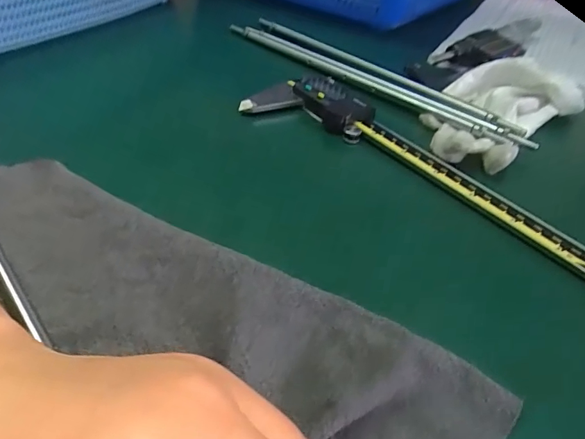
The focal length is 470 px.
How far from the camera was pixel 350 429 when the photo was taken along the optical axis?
6.35 inches

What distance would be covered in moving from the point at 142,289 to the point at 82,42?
34.0 cm

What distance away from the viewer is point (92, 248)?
21.0 centimetres

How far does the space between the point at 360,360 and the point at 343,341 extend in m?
0.010

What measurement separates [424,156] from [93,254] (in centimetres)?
19.2

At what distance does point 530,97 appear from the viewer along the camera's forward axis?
325 mm

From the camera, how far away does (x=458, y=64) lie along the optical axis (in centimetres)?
39.3

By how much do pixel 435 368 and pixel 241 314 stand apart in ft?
0.244

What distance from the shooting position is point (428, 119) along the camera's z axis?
1.059 feet

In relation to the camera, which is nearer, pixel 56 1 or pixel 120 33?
pixel 56 1

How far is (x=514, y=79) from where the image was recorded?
1.090 ft

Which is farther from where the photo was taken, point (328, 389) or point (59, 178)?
point (59, 178)

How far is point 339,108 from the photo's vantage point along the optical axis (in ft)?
1.015

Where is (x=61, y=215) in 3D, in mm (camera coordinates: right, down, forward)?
(-111, -2, 226)

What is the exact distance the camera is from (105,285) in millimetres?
200

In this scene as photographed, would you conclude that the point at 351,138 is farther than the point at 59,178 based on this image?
Yes

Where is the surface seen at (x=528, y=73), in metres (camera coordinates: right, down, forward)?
(0.163, -0.101, 0.326)

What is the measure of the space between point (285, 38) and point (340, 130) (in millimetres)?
161

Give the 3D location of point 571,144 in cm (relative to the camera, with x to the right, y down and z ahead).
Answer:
(20.0, -5.4, 33.8)

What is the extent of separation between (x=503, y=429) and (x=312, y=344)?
7.1cm

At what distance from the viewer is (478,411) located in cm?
16.5

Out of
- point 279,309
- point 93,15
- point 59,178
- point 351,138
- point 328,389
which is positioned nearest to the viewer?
point 328,389

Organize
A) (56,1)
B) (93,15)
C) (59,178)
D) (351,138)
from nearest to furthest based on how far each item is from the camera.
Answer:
(59,178)
(351,138)
(56,1)
(93,15)
